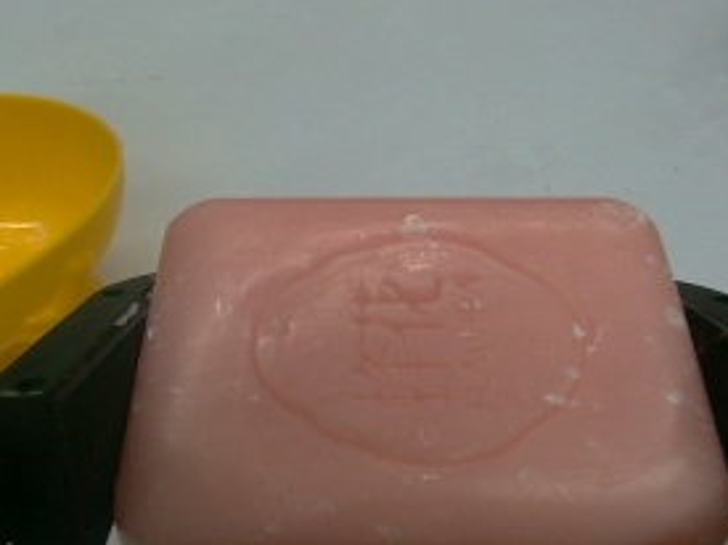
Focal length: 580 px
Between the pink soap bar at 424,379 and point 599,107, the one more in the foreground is the pink soap bar at 424,379.
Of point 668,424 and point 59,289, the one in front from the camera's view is point 668,424.
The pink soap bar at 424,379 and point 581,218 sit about 0.03m from each other.
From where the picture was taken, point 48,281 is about 0.13m away.
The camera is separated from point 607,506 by 0.06m.
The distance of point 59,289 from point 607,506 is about 0.12m.
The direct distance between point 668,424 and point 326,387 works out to 0.04m.
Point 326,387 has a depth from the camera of 0.07m.
